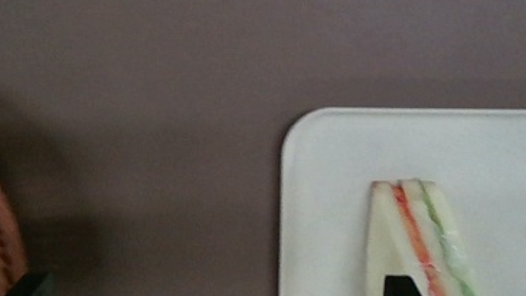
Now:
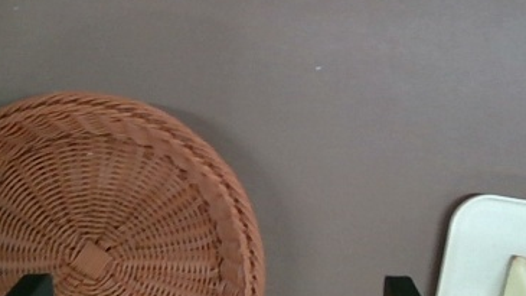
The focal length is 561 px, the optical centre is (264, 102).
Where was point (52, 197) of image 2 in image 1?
out of view
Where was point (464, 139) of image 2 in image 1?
[287, 41]
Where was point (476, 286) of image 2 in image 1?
[332, 227]
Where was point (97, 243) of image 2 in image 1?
out of view
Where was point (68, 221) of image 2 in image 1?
out of view
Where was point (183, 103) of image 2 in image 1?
out of view
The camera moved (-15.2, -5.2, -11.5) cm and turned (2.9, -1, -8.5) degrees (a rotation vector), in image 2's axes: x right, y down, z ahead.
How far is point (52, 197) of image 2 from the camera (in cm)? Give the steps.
In image 1: out of view, so can't triangulate
Depth ≈ 47.9 cm
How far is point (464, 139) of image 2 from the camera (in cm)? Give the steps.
In image 1: (287, 41)
Lens distortion: small
Without the rotation = (287, 41) rotated by (-2.9, 1, 8.5) degrees = (303, 74)
Disparity in x = 303 − 464 = -161 px
Pixels from centre = 303 − 264 = 39 px
Depth = (focal length × move right − pixels from centre × move ahead) / disparity = (561 × (-15.2) − 39 × (-11.5)) / (-161) = (-8527.2 − (-448.5)) / (-161) = -8078.7 / (-161) = 50.2 cm
